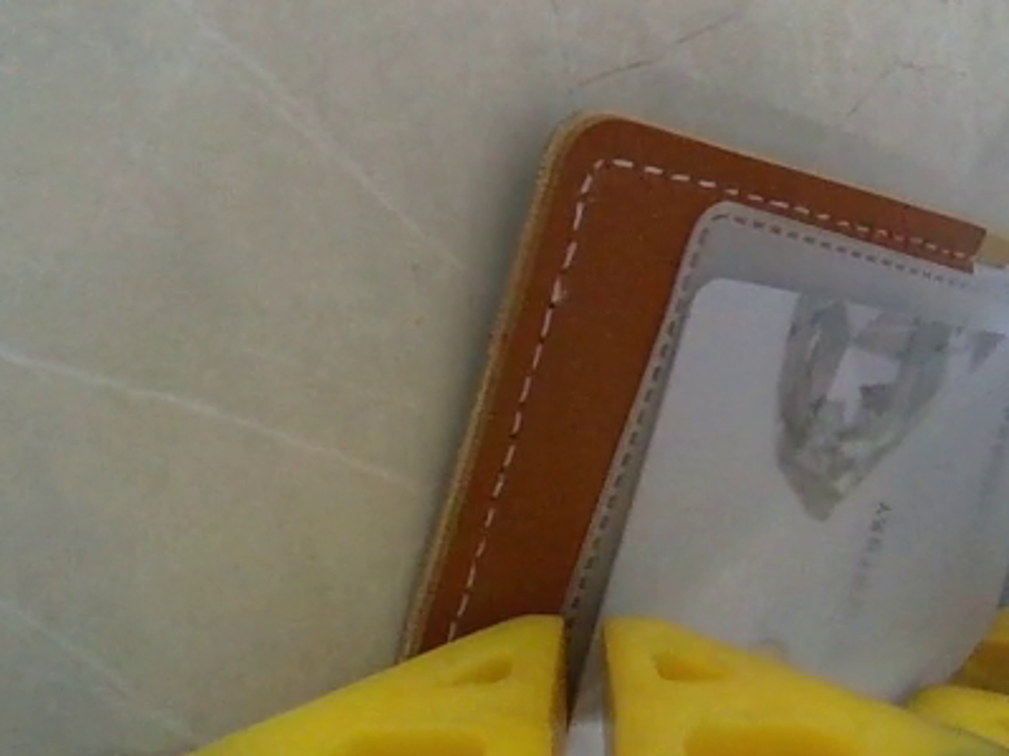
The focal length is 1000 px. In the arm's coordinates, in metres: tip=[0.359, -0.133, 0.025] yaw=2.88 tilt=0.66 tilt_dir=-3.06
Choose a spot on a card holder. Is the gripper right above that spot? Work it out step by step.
Card holder: at (560, 370)
Where the gripper would land: (541, 635)
Offset right in the picture: about -0.003 m
Offset up in the picture: about 0.030 m
Picture right, in the arm's axes = (cos(yaw), sin(yaw)) = (cos(2.88), sin(2.88)) = (-0.966, 0.259)
Picture up, in the arm's axes = (-sin(yaw), cos(yaw)) = (-0.259, -0.966)
Move = offset right * picture right + offset up * picture up = -0.003 * (-0.966, 0.259) + 0.030 * (-0.259, -0.966) = (-0.005, -0.030) m
New position = tip + move = (0.359, -0.133) + (-0.005, -0.030) = (0.354, -0.163) m
Distance to move = sqrt((-0.005)^2 + (-0.030)^2) = 0.030 m
Lined up (within 0.02 m)? 0.030 >= 0.02, so no
